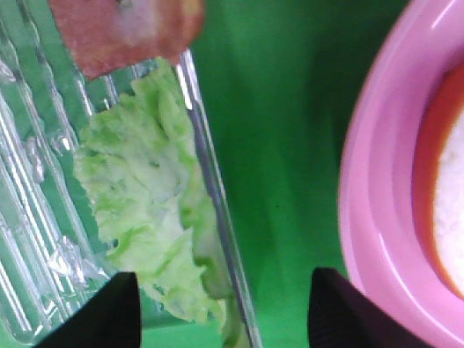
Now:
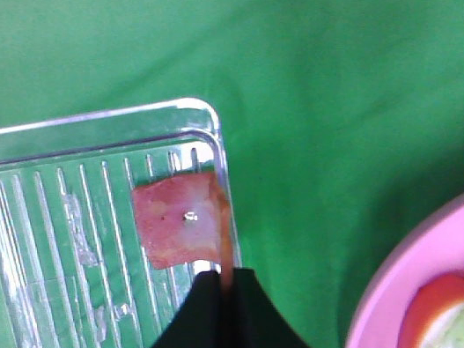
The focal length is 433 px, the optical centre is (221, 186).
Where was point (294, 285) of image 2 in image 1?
[276, 89]
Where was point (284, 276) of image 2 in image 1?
[262, 77]
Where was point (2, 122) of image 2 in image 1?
out of view
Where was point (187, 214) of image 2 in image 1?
out of view
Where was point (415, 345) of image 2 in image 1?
[438, 144]
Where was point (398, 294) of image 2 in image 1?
[417, 78]
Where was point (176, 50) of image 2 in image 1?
out of view
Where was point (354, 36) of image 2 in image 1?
out of view
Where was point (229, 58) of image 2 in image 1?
out of view
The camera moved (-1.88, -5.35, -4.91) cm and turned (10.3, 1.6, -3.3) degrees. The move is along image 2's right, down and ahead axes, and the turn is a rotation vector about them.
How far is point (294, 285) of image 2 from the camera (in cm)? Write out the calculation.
Match in image 1: (276, 89)
Lens distortion: small
Corrected for the turn = (276, 89) rotated by (-10.3, -1.6, 3.3) degrees = (266, 171)
Parallax in y = 171 − 285 = -114 px
Pixels from centre = 171 − 186 = -15 px
Depth = (focal length × move down − pixels from centre × move ahead) ÷ parallax = (433 × (-5.35) − (-15) × (-4.91)) ÷ (-114) = (-2316.55 − 73.65) ÷ (-114) = -2390.2 ÷ (-114) = 21.0 cm
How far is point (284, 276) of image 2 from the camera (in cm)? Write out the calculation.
Match in image 1: (262, 77)
Lens distortion: small
Corrected for the turn = (262, 77) rotated by (-10.3, -1.6, 3.3) degrees = (253, 159)
Parallax in y = 159 − 276 = -117 px
Pixels from centre = 159 − 186 = -27 px
Depth = (focal length × move down − pixels from centre × move ahead) ÷ parallax = (433 × (-5.35) − (-27) × (-4.91)) ÷ (-117) = (-2316.55 − 132.57) ÷ (-117) = -2449.12 ÷ (-117) = 20.9 cm
